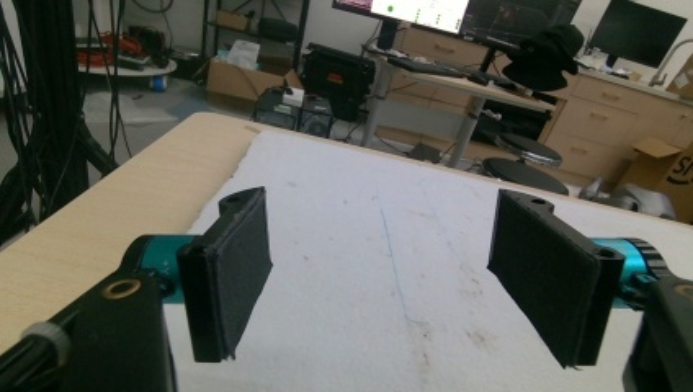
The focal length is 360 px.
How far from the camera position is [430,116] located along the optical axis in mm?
2650

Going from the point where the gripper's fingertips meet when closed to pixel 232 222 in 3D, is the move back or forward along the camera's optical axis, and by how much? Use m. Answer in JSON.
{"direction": "back", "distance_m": 0.035}

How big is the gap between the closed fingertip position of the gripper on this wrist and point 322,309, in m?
0.11

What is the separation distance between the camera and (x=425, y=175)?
41.8cm

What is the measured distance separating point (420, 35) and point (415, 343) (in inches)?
99.04

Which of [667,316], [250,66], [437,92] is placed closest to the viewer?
[667,316]

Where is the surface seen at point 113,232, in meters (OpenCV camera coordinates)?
(-0.156, 0.025, 0.236)

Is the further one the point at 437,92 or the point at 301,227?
the point at 437,92

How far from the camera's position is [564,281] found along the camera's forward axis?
0.253ft

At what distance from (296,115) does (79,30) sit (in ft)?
5.60

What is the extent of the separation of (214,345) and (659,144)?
341.6 centimetres

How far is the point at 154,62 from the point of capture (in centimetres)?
240.7

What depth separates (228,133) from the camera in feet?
1.41

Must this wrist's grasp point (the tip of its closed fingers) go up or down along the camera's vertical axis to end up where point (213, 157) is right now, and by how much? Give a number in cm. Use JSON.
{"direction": "up", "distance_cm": 4.7}

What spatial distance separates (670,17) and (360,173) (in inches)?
137.03

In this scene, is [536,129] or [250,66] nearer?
[250,66]

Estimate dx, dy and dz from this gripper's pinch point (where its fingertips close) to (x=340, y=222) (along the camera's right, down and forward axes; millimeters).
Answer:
(-14, 14, 171)

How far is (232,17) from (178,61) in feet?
1.74

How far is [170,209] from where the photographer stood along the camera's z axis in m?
0.27

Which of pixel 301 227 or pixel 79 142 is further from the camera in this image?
pixel 79 142

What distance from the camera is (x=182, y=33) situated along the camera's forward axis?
110.19 inches

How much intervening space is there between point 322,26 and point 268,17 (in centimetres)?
43.7

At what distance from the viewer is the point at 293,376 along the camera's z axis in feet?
0.53

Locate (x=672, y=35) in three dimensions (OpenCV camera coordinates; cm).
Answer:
(242.3, -119.9, 262.9)

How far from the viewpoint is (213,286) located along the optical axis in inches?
2.66

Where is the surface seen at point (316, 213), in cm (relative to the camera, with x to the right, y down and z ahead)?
(-2.5, 1.4, 28.9)

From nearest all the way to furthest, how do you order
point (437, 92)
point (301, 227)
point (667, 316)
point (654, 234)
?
1. point (667, 316)
2. point (301, 227)
3. point (654, 234)
4. point (437, 92)
